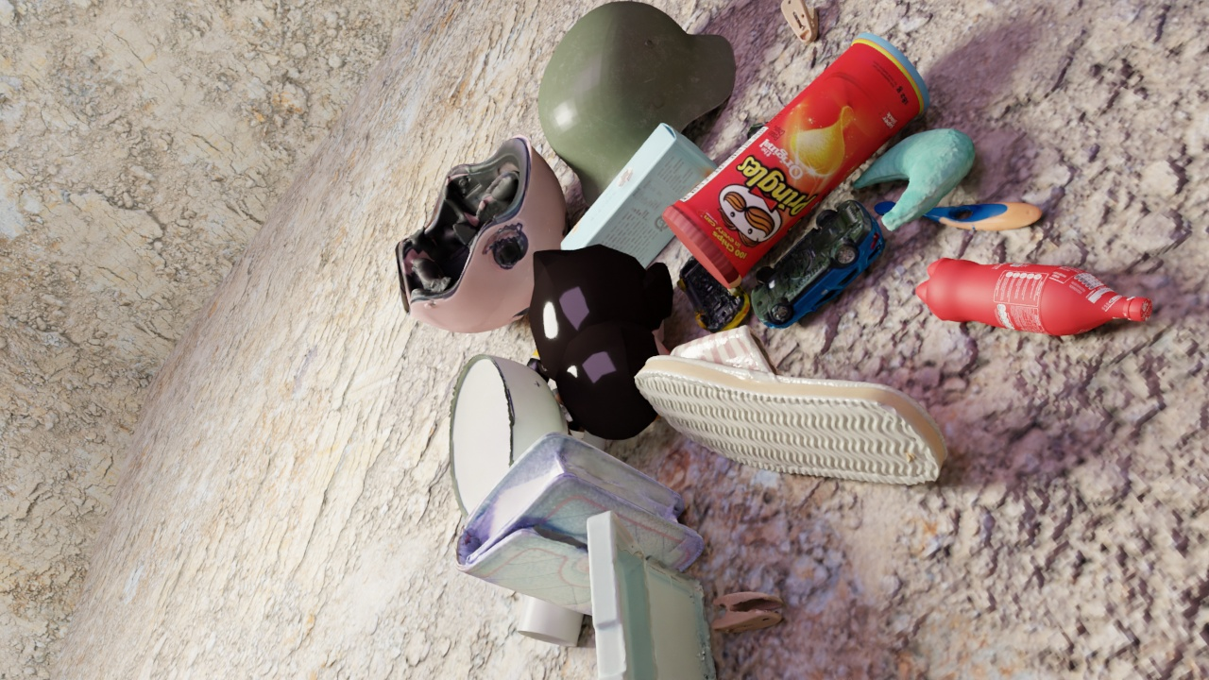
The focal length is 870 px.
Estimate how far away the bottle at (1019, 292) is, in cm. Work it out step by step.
Edges: (919, 283), (1150, 316)
Physical size ≈ 14.4 cm
Size in pixels = √((1150 − 919)² + (316 − 283)²) = 233 px
Depth = focal length × physical size / size in pixels = 870 × 14.4 / 233 = 53.8 cm
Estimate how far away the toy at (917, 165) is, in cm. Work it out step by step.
Edges: (881, 221), (974, 148)
Physical size ≈ 8.9 cm
Size in pixels = √((974 − 881)² + (221 − 148)²) = 118 px
Depth = focal length × physical size / size in pixels = 870 × 8.9 / 118 = 65.6 cm
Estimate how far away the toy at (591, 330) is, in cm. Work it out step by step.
Edges: (601, 244), (601, 438)
Physical size ≈ 17.6 cm
Size in pixels = 438 − 244 = 194 px
Depth = focal length × physical size / size in pixels = 870 × 17.6 / 194 = 78.9 cm
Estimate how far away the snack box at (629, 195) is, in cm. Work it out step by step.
Edges: (667, 124), (562, 249)
Physical size ≈ 17.1 cm
Size in pixels = √((667 − 562)² + (249 − 124)²) = 163 px
Depth = focal length × physical size / size in pixels = 870 × 17.1 / 163 = 91.3 cm
